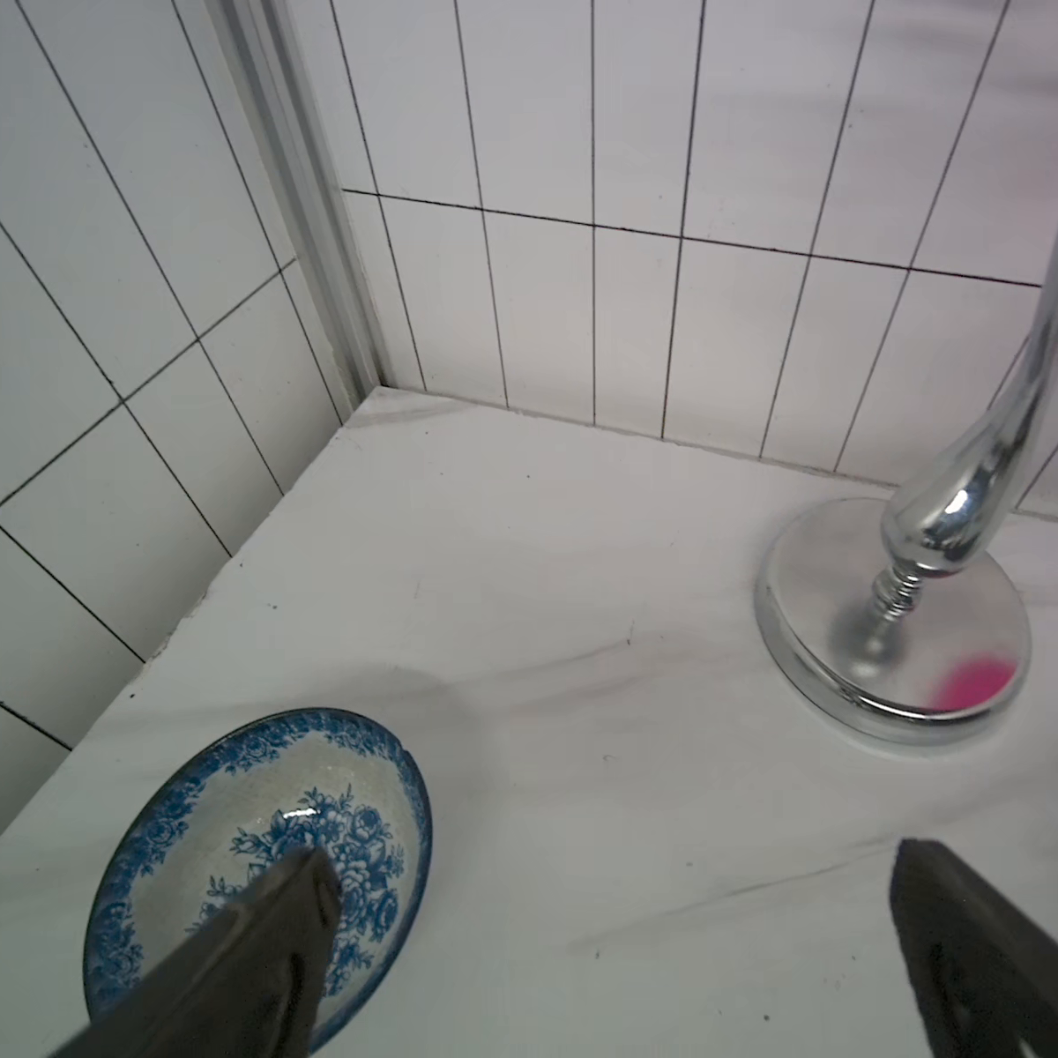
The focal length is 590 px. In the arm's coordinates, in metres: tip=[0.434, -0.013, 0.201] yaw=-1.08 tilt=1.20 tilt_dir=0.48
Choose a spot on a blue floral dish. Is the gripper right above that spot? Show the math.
Blue floral dish: pixel (197, 825)
Going straight down, the gripper lands at: (575, 1004)
Offset right in the picture ≈ -0.167 m
Offset up in the picture ≈ 0.057 m
Picture right, in the arm's axes = (cos(yaw), sin(yaw)) = (cos(-1.08), sin(-1.08)) = (0.471, -0.882)
Picture up, in the arm's axes = (-sin(yaw), cos(yaw)) = (0.882, 0.471)
Move = offset right · picture right + offset up · picture up = -0.167 · (0.471, -0.882) + 0.057 · (0.882, 0.471) = (-0.028, 0.174) m
Goal = tip + move = (0.434, -0.013) + (-0.028, 0.174) = (0.406, 0.161) m
Distance to move = √((-0.028)² + 0.174²) = 0.176 m
Lined up (within 0.02 m)? 0.176 ≥ 0.02, so no
